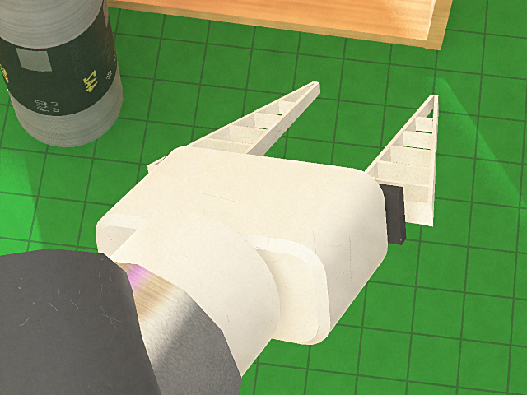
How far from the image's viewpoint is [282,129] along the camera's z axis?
64.3 cm

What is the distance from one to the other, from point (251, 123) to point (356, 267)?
4.97 inches

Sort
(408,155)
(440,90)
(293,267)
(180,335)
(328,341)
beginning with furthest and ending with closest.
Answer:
(440,90) > (328,341) > (408,155) > (293,267) > (180,335)

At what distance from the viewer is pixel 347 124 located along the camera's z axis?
837 millimetres

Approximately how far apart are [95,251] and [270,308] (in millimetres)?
303

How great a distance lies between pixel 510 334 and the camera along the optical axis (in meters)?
0.79

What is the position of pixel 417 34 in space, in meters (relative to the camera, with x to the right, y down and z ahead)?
(0.085, -0.090, 0.848)

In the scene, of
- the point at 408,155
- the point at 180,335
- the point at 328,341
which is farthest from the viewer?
the point at 328,341

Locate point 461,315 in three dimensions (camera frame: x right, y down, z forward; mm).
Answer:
(103, 61, 796)

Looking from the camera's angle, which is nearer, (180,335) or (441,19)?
(180,335)

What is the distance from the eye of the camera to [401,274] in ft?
2.64

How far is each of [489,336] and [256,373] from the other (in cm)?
12.2

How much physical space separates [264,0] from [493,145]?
0.15m

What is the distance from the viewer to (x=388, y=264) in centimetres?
80.6

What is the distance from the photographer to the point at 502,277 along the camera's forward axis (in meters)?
0.80

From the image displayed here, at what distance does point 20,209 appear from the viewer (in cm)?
81.7

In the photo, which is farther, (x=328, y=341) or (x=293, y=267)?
(x=328, y=341)

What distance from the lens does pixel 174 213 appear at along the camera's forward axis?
52.5cm

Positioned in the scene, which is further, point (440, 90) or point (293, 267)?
point (440, 90)

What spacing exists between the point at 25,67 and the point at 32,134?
0.09 m

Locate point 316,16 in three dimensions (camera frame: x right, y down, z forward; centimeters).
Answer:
(3.0, -10.1, 85.2)

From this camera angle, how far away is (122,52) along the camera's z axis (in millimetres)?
853

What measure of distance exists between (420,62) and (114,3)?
174 millimetres
